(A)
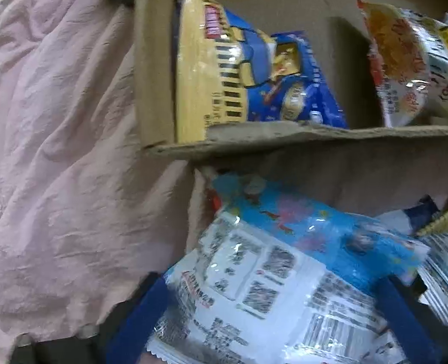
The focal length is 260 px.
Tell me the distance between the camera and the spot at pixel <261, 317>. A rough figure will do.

73 mm

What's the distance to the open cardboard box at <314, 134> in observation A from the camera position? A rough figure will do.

63 mm

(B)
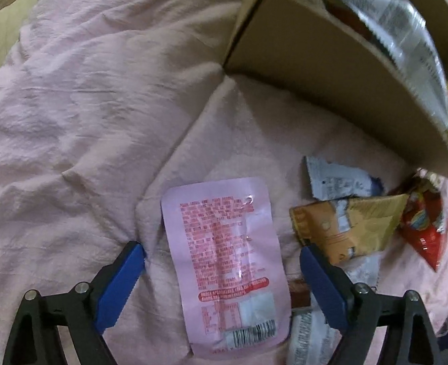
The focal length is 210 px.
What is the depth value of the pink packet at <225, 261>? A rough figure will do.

103 mm

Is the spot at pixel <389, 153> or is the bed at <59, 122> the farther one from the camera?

the spot at pixel <389, 153>

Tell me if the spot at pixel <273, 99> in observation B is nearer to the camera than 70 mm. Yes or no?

no

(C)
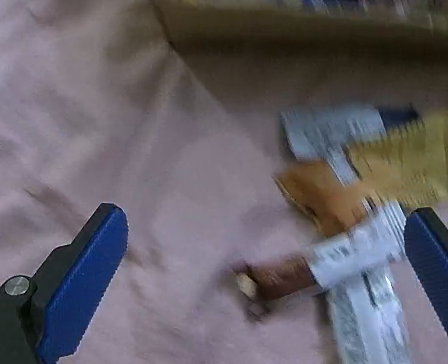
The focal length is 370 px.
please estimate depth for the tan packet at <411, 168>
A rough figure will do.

185 mm

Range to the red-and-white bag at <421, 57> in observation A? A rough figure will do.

111 mm

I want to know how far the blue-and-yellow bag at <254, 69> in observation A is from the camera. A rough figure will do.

100 mm

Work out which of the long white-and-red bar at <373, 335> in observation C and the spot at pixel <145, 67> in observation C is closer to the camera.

the long white-and-red bar at <373, 335> in observation C

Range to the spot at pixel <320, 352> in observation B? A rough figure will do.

92 mm

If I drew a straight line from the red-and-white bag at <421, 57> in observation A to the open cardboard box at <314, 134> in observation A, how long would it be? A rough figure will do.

121 mm

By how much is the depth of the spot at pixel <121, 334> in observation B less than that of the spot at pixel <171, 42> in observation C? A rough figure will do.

113 mm

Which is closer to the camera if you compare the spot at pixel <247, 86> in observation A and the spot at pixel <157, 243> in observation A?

the spot at pixel <247, 86> in observation A

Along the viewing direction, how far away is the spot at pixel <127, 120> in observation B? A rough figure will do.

94 mm

